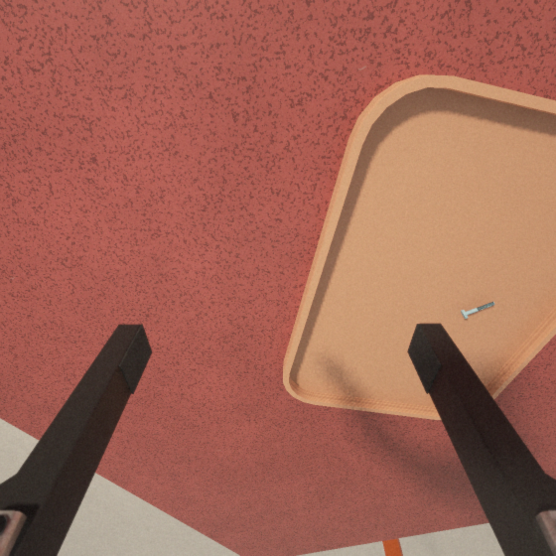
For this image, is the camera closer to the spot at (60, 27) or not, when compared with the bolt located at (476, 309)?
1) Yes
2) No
1) Yes
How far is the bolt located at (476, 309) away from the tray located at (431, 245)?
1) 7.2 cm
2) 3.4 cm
1) 7.2 cm
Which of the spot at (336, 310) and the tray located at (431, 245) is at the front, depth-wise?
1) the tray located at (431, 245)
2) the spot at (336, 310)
1) the tray located at (431, 245)
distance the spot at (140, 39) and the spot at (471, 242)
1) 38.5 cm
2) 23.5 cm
2) 23.5 cm
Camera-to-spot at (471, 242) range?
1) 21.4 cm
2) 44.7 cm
1) 21.4 cm
